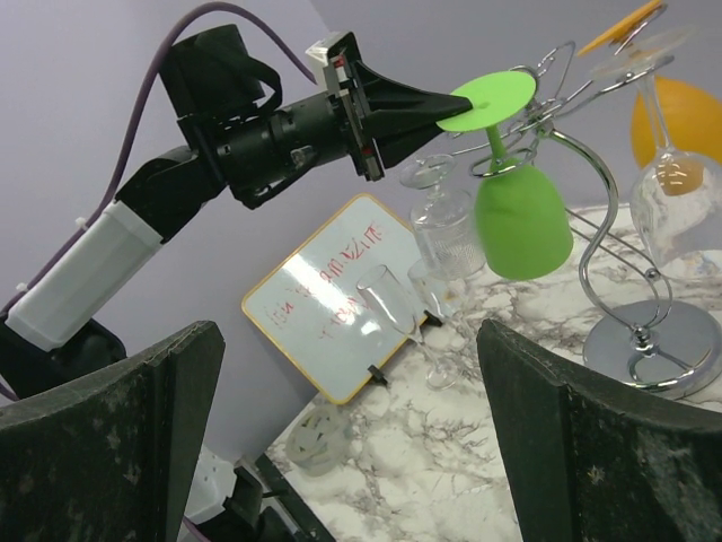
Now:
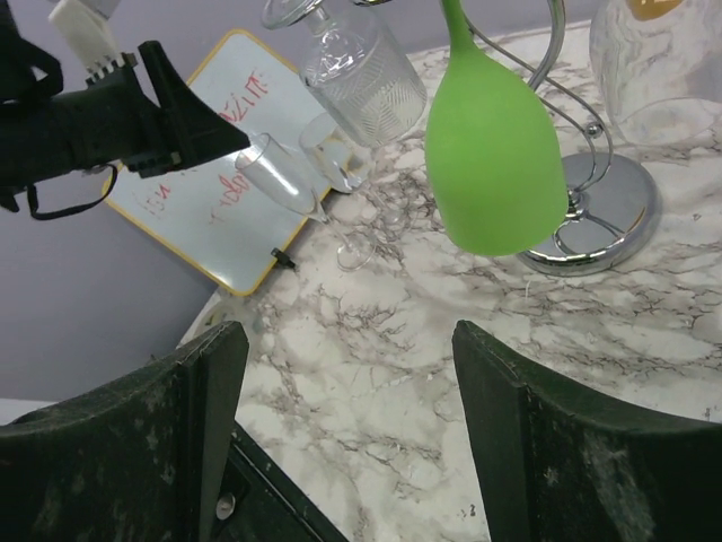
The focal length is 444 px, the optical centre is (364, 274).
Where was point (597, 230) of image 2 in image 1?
[667, 364]
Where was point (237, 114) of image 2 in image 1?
[355, 254]
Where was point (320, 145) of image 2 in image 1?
[424, 278]
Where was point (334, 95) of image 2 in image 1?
[449, 234]
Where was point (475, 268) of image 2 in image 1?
hidden
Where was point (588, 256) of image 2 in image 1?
[659, 385]
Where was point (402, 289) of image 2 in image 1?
[485, 408]
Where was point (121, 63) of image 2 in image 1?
moved
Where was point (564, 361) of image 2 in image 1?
hidden
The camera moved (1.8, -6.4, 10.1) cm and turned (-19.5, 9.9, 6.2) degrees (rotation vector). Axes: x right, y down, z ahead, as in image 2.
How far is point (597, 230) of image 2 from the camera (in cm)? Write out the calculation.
Same point in image 1: (667, 364)
Lens distortion: small
Corrected for the turn = (667, 364) rotated by (19.5, -9.9, -6.2) degrees = (565, 184)
Disparity in y = 184 - 230 = -46 px
Pixels from centre = 184 - 274 = -90 px
Depth = (focal length · move down - pixels from centre · move ahead) / disparity = (444 · (-6.4) - (-90) · 10.1) / (-46) = (-2841.6 - (-909)) / (-46) = -1932.6 / (-46) = 42.0 cm
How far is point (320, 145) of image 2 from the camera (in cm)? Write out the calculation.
Same point in image 1: (424, 278)
Lens distortion: small
Corrected for the turn = (424, 278) rotated by (19.5, -9.9, -6.2) degrees = (339, 119)
Disparity in y = 119 - 145 = -26 px
Pixels from centre = 119 - 274 = -155 px
Depth = (focal length · move down - pixels from centre · move ahead) / disparity = (444 · (-6.4) - (-155) · 10.1) / (-26) = (-2841.6 - (-1565.5)) / (-26) = -1276.1 / (-26) = 49.1 cm
